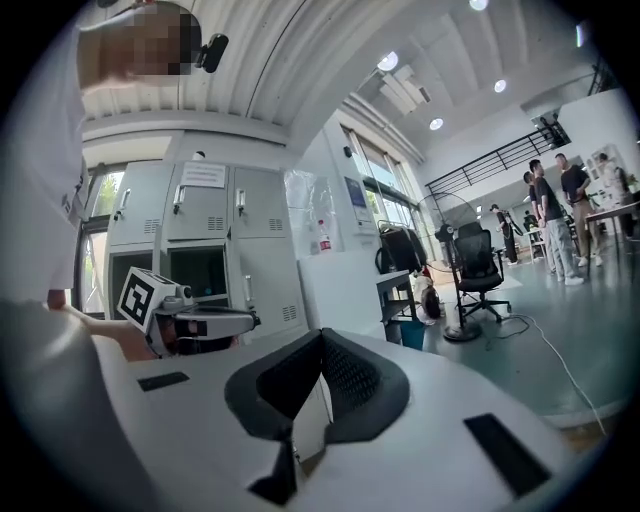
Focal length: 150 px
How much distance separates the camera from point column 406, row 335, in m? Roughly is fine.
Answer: 1.10
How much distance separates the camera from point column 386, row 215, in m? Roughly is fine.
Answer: 2.88
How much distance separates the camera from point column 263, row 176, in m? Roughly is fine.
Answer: 0.78
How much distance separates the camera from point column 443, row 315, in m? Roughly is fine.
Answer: 1.64
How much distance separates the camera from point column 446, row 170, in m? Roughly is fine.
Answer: 4.09
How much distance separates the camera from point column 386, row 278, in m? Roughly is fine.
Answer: 1.21
